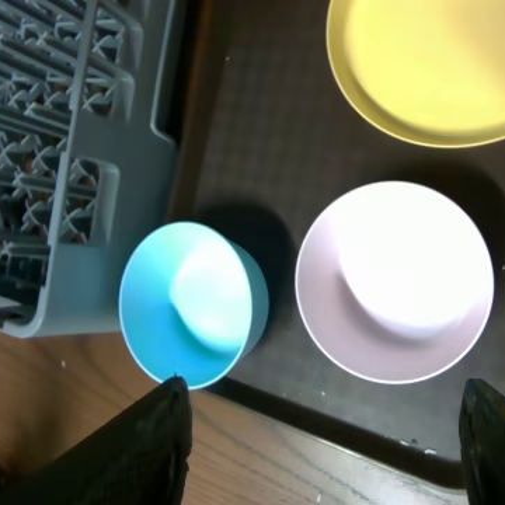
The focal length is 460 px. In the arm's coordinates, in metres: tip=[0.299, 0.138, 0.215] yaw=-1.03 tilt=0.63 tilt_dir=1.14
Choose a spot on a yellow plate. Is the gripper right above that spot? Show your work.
Yellow plate: at (459, 69)
Going straight down, the gripper lands at: (447, 331)
Error right in the picture ≈ 0.010 m
Error up in the picture ≈ 0.172 m
Picture right, in the arm's axes = (cos(yaw), sin(yaw)) = (cos(-1.03), sin(-1.03)) = (0.515, -0.857)
Picture up, in the arm's axes = (-sin(yaw), cos(yaw)) = (0.857, 0.515)
Move = error right * picture right + error up * picture up = 0.010 * (0.515, -0.857) + 0.172 * (0.857, 0.515) = (0.153, 0.080) m
New position = tip + move = (0.299, 0.138) + (0.153, 0.080) = (0.452, 0.218) m
Distance to move = sqrt(0.153^2 + 0.080^2) = 0.173 m
Lined up (within 0.02 m)? 0.173 >= 0.02, so no
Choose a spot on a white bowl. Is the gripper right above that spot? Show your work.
White bowl: at (394, 267)
Going straight down, the gripper lands at: (447, 331)
Error right in the picture ≈ -0.035 m
Error up in the picture ≈ 0.041 m
Picture right, in the arm's axes = (cos(yaw), sin(yaw)) = (cos(-1.03), sin(-1.03)) = (0.515, -0.857)
Picture up, in the arm's axes = (-sin(yaw), cos(yaw)) = (0.857, 0.515)
Move = error right * picture right + error up * picture up = -0.035 * (0.515, -0.857) + 0.041 * (0.857, 0.515) = (0.017, 0.051) m
New position = tip + move = (0.299, 0.138) + (0.017, 0.051) = (0.316, 0.189) m
Distance to move = sqrt(0.017^2 + 0.051^2) = 0.054 m
Lined up (within 0.02 m)? 0.054 >= 0.02, so no
